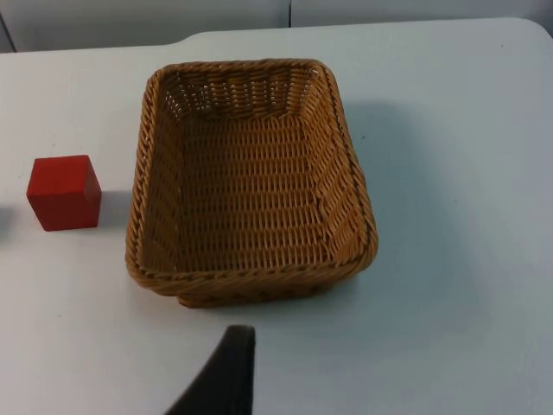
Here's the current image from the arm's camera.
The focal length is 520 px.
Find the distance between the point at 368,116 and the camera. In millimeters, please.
630
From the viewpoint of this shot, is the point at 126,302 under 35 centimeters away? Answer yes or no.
no
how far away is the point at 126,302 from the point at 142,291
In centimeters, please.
1.6
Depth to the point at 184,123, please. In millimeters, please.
602
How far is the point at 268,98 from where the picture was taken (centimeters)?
59.9
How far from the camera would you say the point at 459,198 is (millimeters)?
540
